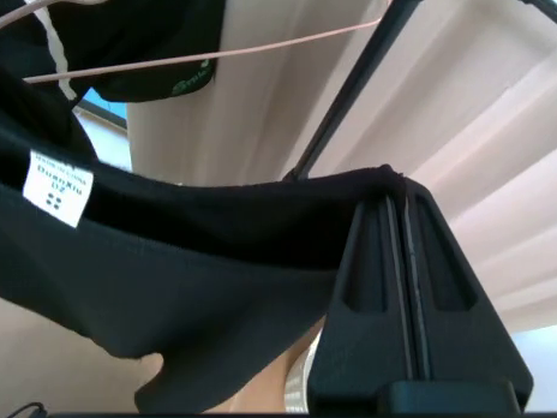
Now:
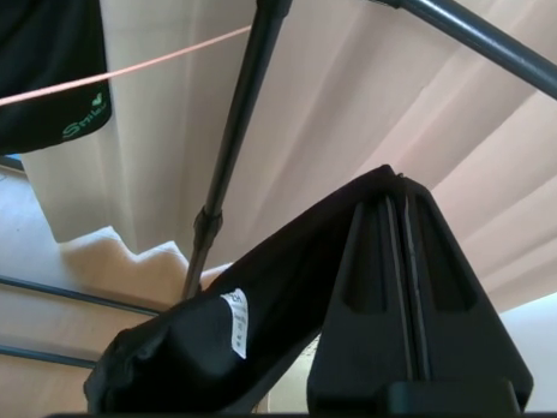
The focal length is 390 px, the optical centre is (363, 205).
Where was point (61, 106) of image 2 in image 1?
[178, 62]
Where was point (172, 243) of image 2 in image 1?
hidden
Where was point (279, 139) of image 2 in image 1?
[355, 121]
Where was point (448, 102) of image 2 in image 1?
[528, 105]
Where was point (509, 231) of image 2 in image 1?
out of view
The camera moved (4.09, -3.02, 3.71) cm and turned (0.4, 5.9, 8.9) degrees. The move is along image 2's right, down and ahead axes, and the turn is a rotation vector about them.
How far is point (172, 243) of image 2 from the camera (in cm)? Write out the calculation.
Same point in image 1: hidden, so can't triangulate
Depth by eye ≈ 118.2 cm
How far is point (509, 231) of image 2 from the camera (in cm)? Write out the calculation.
Same point in image 1: out of view, so can't triangulate
Depth by eye ≈ 89.0 cm
